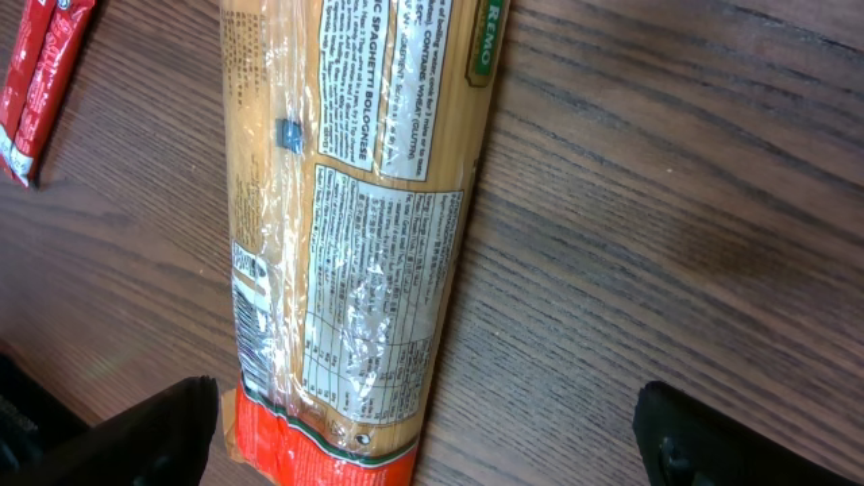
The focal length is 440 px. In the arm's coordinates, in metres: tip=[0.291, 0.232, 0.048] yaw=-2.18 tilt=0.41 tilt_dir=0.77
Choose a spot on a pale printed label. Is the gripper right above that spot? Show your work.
Pale printed label: at (382, 236)
Where the gripper would land: (497, 293)
Offset right in the picture: about -0.024 m
Offset up in the picture: about 0.026 m
Picture right, in the arm's axes = (cos(yaw), sin(yaw)) = (cos(-2.18), sin(-2.18)) = (-0.572, -0.820)
Picture up, in the arm's axes = (-sin(yaw), cos(yaw)) = (0.820, -0.572)
Move = offset right * picture right + offset up * picture up = -0.024 * (-0.572, -0.820) + 0.026 * (0.820, -0.572) = (0.035, 0.005) m
Goal = tip + move = (0.291, 0.232) + (0.035, 0.005) = (0.326, 0.237) m
Length of the move = sqrt(0.035^2 + 0.005^2) = 0.035 m
Lined up (within 0.02 m)? 0.035 >= 0.02, so no
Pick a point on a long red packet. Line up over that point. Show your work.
Long red packet: at (64, 34)
Where the gripper would land: (497, 293)
Offset right in the picture: about -0.186 m
Offset up in the picture: about 0.083 m
Picture right, in the arm's axes = (cos(yaw), sin(yaw)) = (cos(-2.18), sin(-2.18)) = (-0.572, -0.820)
Picture up, in the arm's axes = (-sin(yaw), cos(yaw)) = (0.820, -0.572)
Move = offset right * picture right + offset up * picture up = -0.186 * (-0.572, -0.820) + 0.083 * (0.820, -0.572) = (0.174, 0.105) m
Goal = tip + move = (0.291, 0.232) + (0.174, 0.105) = (0.465, 0.337) m
Length of the move = sqrt(0.174^2 + 0.105^2) = 0.203 m
Lined up before moving (within 0.02 m)? 0.203 >= 0.02, so no
